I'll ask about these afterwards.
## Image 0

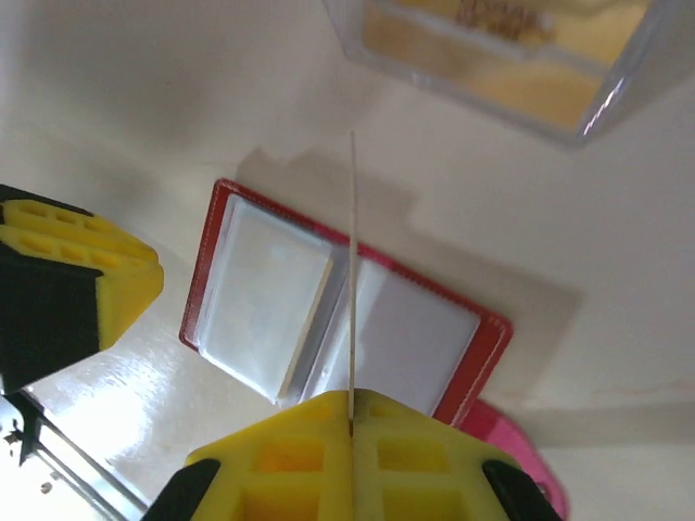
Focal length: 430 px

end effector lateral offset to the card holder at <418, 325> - 0.03m right
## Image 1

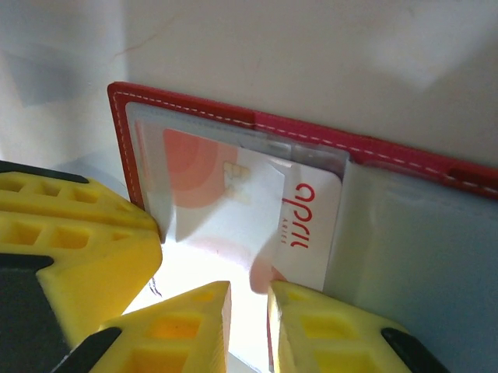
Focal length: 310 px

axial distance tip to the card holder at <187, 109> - 0.02m
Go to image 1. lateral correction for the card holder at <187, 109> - 0.02m left
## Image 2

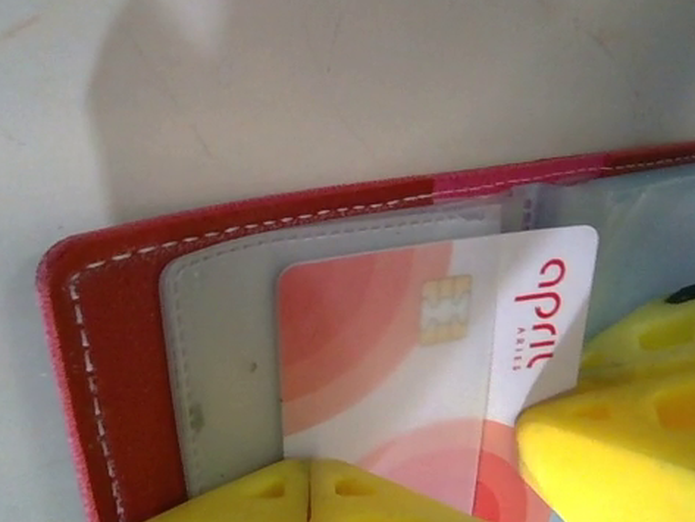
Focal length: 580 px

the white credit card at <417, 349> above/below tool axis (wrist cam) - 0.02m up
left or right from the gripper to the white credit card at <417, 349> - right
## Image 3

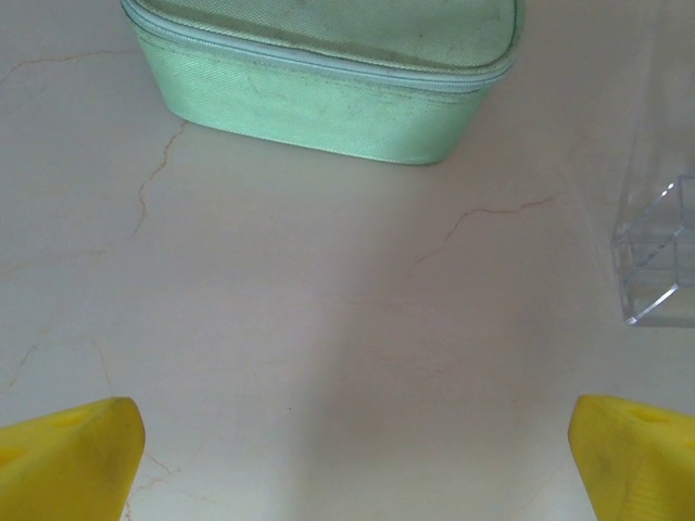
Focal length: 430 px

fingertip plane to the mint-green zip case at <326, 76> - 0.18m
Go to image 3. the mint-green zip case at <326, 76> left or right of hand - left
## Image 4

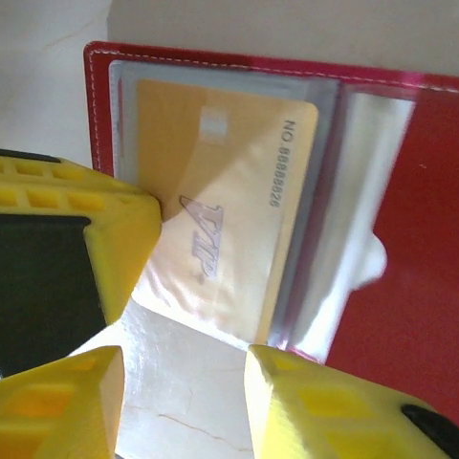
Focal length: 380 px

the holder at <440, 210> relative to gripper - 0.06m right, 0.03m up, 0.02m forward
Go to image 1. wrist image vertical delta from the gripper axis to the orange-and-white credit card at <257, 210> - 0.03m up
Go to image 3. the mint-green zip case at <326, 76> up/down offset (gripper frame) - 0.06m up
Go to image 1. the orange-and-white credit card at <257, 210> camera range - 0.08m
